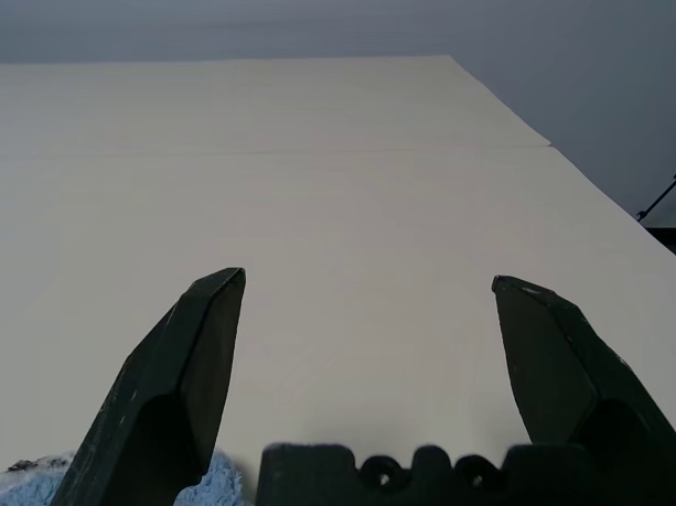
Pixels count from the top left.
**Question:** Where along the depth axis is the surface at column 585, row 492, counting from the camera? (Unit: centimeters)
**Answer:** About 5.8 cm.

**Question:** distance camera the rag located at column 24, row 487
(Unit: centimeters)
**Answer:** About 14.3 cm.

**Question:** distance camera the surface at column 38, row 282
(Unit: centimeters)
**Answer:** About 27.6 cm.

**Question:** I want the one farther from the camera, the surface at column 656, row 325 or the surface at column 318, row 194.
**Answer:** The surface at column 318, row 194.

**Question:** Is the surface at column 464, row 383 in excess of 49 cm from the lens? Return a boolean.
**Answer:** False

**Question:** Report the depth value at the surface at column 528, row 19. (Unit: centimeters)
**Answer:** About 85.0 cm.

